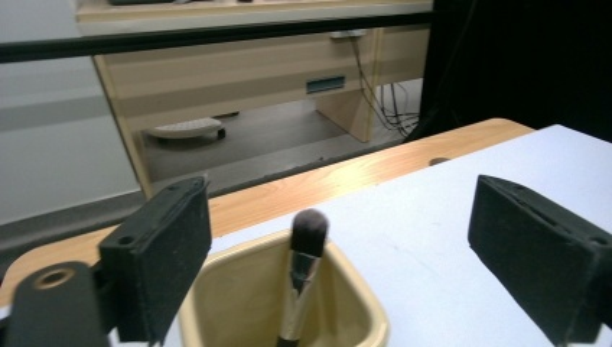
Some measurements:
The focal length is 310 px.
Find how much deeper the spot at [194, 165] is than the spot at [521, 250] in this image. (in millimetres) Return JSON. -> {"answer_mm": 1532}
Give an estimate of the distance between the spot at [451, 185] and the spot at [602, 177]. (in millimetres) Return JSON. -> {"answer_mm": 207}
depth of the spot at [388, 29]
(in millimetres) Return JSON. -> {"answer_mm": 1523}
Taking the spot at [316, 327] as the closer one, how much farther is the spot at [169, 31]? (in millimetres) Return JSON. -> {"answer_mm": 620}
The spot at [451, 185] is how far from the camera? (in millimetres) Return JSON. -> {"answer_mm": 399}
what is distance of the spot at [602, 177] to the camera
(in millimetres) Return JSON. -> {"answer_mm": 411}
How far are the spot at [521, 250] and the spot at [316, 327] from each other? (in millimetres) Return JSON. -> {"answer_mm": 176}
